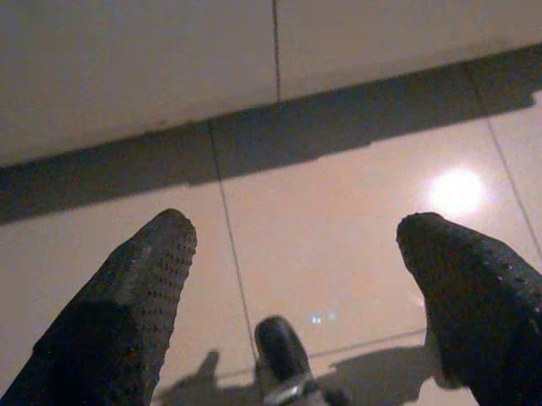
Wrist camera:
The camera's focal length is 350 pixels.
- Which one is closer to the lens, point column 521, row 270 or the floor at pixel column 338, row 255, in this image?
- Point column 521, row 270.
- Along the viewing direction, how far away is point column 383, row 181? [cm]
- 70.7 cm.
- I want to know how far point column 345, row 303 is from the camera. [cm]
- 65.2 cm.
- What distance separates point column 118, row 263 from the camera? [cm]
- 7.2 cm.
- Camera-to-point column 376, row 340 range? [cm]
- 63.4 cm.
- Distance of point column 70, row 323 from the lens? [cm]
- 6.1 cm.
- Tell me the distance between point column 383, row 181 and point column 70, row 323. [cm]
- 69.8 cm.
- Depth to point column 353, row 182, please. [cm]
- 70.8 cm.
